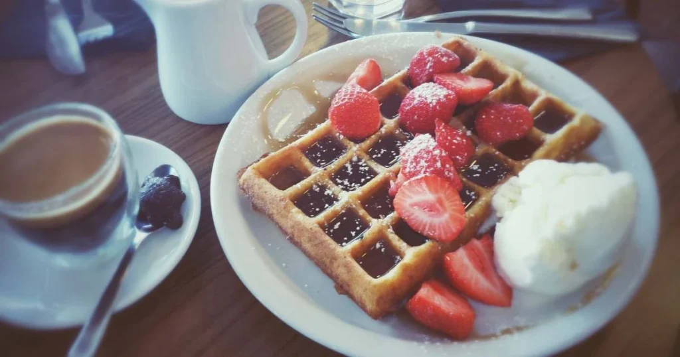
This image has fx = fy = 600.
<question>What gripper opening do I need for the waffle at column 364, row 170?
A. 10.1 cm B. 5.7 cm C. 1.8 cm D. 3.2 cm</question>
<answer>A</answer>
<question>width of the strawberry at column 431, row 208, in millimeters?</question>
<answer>30 mm</answer>
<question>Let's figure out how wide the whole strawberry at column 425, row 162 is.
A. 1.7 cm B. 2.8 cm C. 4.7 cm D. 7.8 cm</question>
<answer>B</answer>
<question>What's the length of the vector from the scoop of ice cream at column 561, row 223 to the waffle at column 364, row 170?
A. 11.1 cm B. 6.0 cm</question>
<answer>A</answer>
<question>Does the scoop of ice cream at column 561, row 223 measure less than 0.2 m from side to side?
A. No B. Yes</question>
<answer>B</answer>
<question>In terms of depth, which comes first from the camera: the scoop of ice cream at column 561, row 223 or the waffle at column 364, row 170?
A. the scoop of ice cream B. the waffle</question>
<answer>A</answer>
